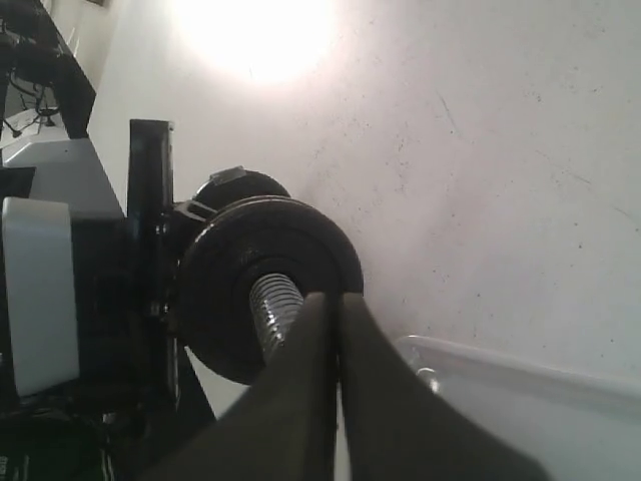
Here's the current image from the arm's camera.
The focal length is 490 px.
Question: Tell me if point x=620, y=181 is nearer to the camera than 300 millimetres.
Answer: Yes.

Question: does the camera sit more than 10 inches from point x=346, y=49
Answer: Yes.

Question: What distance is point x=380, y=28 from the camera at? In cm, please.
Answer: Around 37 centimetres.

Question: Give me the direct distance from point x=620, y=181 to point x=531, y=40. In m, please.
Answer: Around 0.09 metres.

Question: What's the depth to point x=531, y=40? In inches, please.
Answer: Around 11 inches.

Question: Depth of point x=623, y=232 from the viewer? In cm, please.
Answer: Around 22 centimetres.

